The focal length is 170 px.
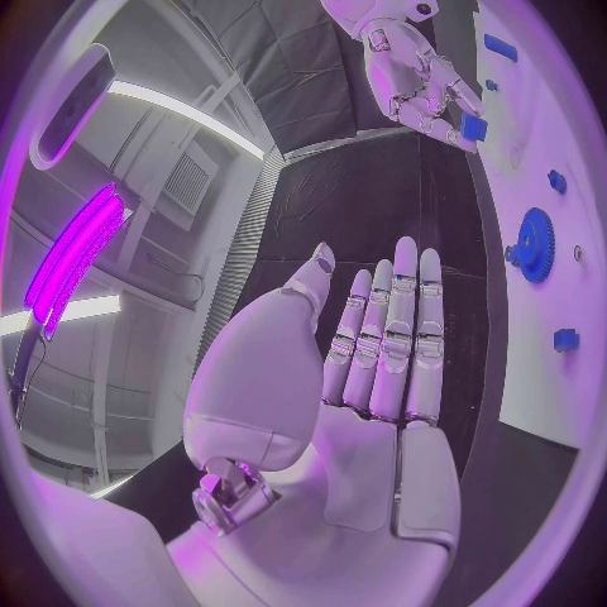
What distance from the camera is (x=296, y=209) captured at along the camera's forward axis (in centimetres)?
111.3

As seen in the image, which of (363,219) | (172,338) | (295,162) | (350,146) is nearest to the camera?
(363,219)

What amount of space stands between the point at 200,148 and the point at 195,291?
1390mm

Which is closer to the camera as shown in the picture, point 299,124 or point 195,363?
point 299,124

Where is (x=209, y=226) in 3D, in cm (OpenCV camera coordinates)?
(-114.5, -74.9, 176.4)

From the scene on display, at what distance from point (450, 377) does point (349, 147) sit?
1.252m

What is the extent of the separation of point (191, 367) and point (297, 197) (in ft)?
5.337

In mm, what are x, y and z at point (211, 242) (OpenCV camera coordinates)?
(-1097, -595, 1772)

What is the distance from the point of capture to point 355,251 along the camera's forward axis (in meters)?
0.805

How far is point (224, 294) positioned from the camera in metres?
1.413

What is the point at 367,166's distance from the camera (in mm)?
887

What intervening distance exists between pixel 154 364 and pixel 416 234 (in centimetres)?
241.3

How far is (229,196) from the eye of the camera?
1.822 m

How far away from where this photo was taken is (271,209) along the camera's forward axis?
128.3cm

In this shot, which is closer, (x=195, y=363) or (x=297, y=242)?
(x=297, y=242)

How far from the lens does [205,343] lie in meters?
1.435

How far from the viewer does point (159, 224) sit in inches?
54.48
